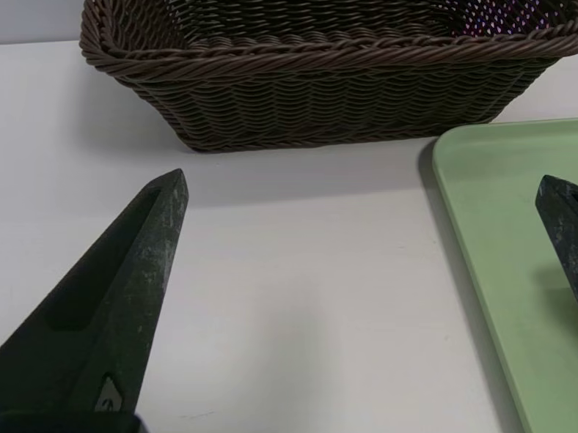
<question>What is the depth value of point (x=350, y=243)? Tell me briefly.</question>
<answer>Measured from the camera, point (x=350, y=243) is 29.1 centimeters away.</answer>
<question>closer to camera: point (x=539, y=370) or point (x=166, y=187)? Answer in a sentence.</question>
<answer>In the comparison between point (x=539, y=370) and point (x=166, y=187), the closer to the camera is point (x=166, y=187).</answer>
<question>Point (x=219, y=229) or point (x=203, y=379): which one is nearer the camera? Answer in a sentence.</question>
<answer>In the comparison between point (x=219, y=229) and point (x=203, y=379), the closer to the camera is point (x=203, y=379).</answer>
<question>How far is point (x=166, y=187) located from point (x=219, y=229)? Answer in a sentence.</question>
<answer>The real-world distance between point (x=166, y=187) and point (x=219, y=229) is approximately 19.0 centimeters.</answer>
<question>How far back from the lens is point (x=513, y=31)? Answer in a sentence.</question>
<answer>From the look of it, point (x=513, y=31) is 32.5 centimeters from the camera.</answer>
